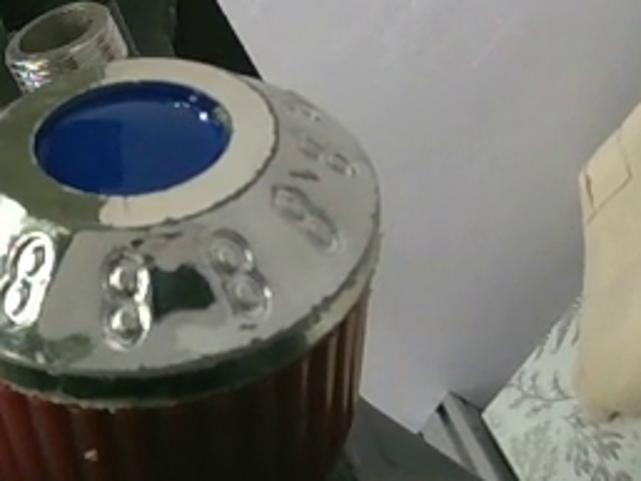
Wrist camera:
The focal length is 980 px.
Prompt: What is the depth value of the point at [559, 71]?
Response: Its depth is about 753mm.

Prompt: Of the two, the point at [624, 382] and the point at [185, 260], which is closest to the camera?
Response: The point at [185, 260] is closest.

Prompt: Judging by depth only, is the point at [1, 185] nearer to the viewer than the point at [534, 477]?
Response: yes

Prompt: How far are the point at [185, 260] and the point at [559, 71] from each other?
Response: Roughly 720mm.

